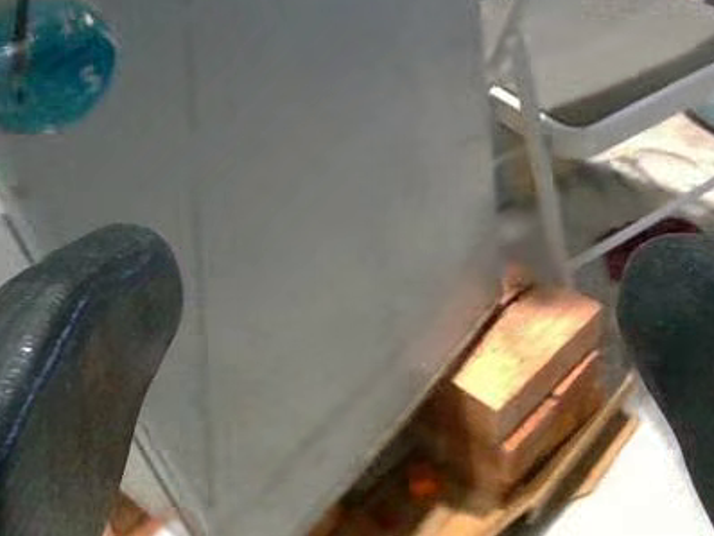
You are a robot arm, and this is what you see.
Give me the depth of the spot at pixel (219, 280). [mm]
approximately 510 millimeters
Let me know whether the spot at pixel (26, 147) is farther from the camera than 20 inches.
nope
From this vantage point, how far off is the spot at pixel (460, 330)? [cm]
approximately 82.5 centimeters
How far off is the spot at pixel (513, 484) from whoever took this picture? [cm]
approximately 88.1 centimeters
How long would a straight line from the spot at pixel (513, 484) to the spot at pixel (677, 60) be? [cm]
approximately 56.4 centimeters
